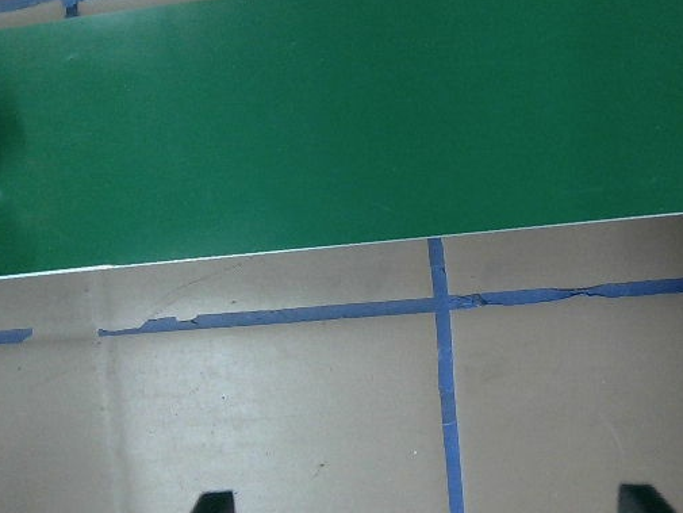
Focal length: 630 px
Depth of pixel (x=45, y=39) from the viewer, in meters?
0.390
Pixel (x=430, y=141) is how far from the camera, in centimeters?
36.0
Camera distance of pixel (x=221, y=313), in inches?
17.9
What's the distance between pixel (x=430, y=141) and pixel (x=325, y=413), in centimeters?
20.8
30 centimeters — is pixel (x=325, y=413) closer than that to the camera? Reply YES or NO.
NO
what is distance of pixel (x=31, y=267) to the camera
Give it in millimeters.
395
